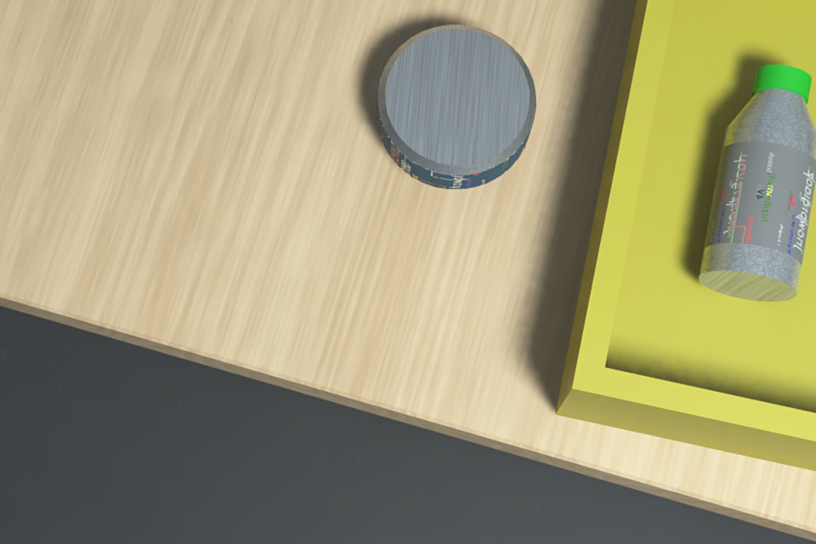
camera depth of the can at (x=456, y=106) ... 95.2 centimetres
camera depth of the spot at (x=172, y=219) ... 96.8 centimetres
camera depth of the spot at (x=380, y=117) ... 95.3 centimetres
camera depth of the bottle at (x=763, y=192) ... 92.5 centimetres
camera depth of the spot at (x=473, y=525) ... 164.6 centimetres
